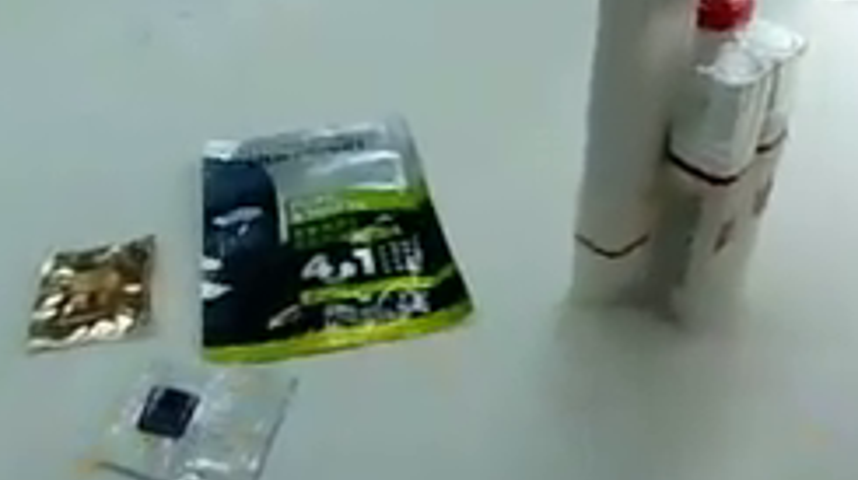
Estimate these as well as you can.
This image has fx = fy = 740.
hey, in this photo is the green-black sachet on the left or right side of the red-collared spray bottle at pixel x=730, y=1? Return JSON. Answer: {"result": "left"}
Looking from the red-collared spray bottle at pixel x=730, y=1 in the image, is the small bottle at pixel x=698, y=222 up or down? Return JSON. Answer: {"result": "down"}
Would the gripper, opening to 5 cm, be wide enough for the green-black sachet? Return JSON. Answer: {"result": false}
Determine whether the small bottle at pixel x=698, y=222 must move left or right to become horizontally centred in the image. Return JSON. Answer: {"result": "left"}
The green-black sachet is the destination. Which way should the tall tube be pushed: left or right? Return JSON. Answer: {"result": "left"}
